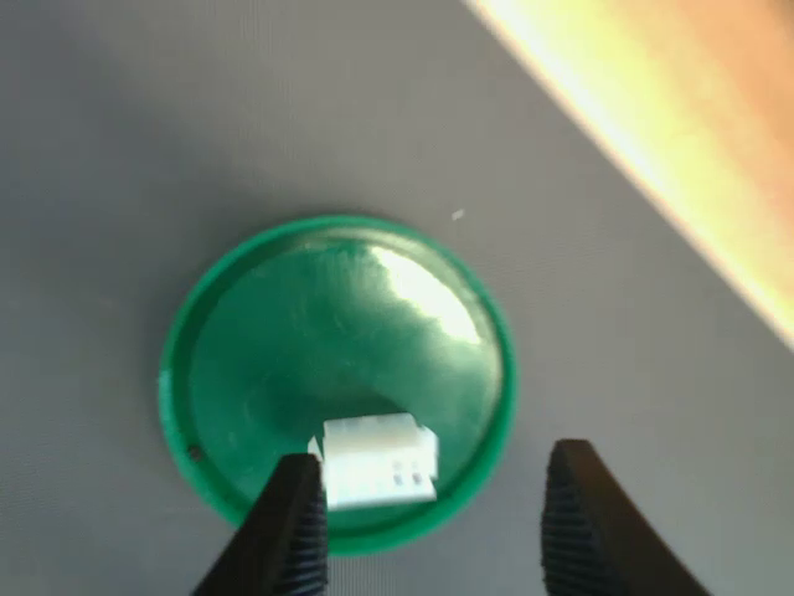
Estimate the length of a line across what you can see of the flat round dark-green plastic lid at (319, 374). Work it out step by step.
Physical size ≈ 8.4 cm
Edge pixels: (169, 329), (508, 432)
Apparent size = √((508 - 169)² + (432 - 329)²) = 354 px
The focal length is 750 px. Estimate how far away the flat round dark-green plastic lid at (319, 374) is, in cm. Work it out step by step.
Depth = focal length × physical size / apparent size = 750 × 8.4 / 354 = 17.8 cm
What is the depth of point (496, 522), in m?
0.155
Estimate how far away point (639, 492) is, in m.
0.199
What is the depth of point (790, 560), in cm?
21.0
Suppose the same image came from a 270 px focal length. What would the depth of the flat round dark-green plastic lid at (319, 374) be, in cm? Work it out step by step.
Depth = focal length × physical size / apparent size = 270 × 8.4 / 354 = 6.4 cm
